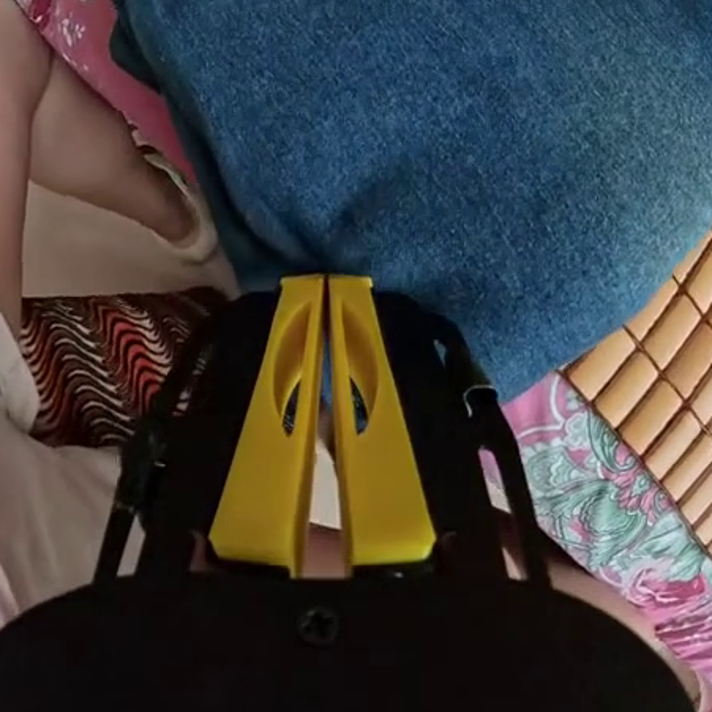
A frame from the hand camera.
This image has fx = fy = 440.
Prompt: camera to the surface at (x=689, y=455) distance pls
Response: 0.230 metres

Prompt: Where along the depth axis is the surface at (x=127, y=397), counting from the camera?
Response: 0.354 metres

Prompt: Could you estimate how far the surface at (x=89, y=332) is from the camera?
Response: 0.345 metres

Prompt: What's the z-distance of the surface at (x=22, y=138) from the camera?
Response: 0.273 metres

Prompt: Is the surface at (x=73, y=537) further away from the camera than the surface at (x=635, y=352)?
Response: nope

